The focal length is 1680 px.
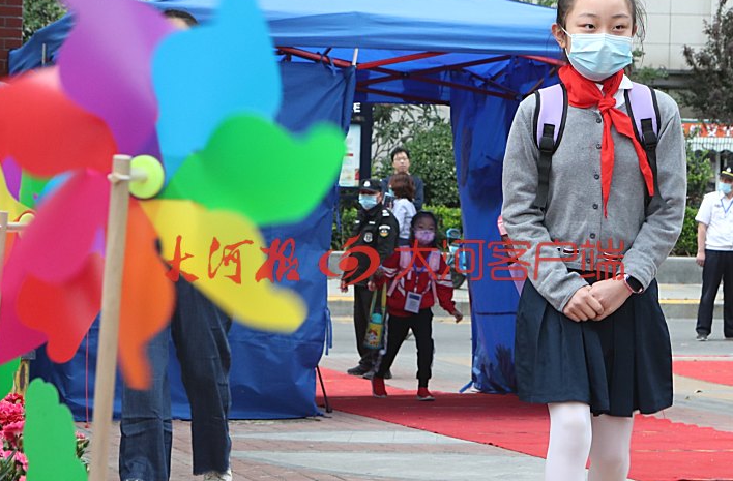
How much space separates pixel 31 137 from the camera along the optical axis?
8.65 feet

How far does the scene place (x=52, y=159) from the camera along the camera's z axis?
2653mm

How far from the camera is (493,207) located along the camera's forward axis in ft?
37.4

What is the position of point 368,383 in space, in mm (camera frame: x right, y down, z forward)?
(12, 1099, 12888)

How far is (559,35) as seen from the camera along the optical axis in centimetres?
484

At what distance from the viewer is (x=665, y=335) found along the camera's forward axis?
471 centimetres

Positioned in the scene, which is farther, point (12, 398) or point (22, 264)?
point (12, 398)

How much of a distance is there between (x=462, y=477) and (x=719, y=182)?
998cm

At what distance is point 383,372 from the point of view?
12.0 meters

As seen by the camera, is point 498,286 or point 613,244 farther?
point 498,286

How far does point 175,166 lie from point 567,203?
2192 millimetres

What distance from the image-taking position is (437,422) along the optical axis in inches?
393

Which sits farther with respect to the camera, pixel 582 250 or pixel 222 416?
pixel 222 416

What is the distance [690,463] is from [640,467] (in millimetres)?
304

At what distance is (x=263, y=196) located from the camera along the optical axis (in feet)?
8.45

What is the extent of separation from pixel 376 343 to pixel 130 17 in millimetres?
9548

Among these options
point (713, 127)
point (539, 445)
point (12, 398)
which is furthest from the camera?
point (713, 127)

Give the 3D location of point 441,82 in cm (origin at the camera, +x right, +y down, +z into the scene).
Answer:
(51, -107, 1130)

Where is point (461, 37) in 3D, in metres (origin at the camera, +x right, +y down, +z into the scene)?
(0.55, -1.17, 9.67)

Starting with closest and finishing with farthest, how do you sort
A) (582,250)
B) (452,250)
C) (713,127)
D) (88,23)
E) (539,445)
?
1. (88,23)
2. (582,250)
3. (539,445)
4. (452,250)
5. (713,127)

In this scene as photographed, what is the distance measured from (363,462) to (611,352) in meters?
3.59

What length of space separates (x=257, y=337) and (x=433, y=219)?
2.33 m

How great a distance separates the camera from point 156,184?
2640mm
